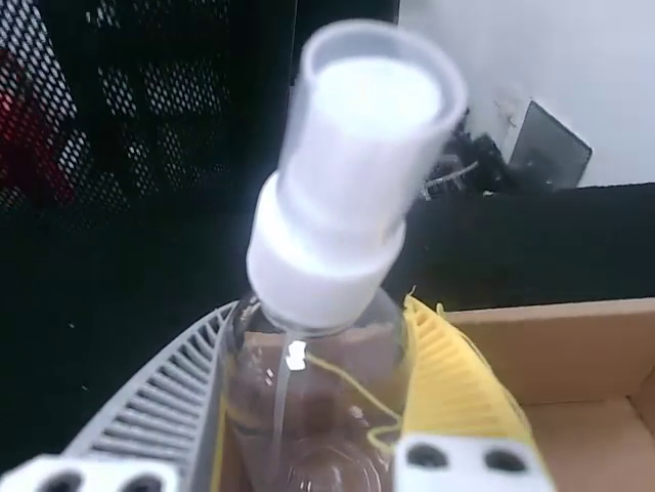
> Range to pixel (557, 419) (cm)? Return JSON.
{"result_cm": 18.0}
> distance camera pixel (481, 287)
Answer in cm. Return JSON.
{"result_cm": 24.0}
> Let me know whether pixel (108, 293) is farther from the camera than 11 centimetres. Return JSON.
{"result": true}
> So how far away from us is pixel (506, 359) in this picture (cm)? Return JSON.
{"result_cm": 16.2}
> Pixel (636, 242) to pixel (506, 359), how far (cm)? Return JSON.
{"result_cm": 15.5}
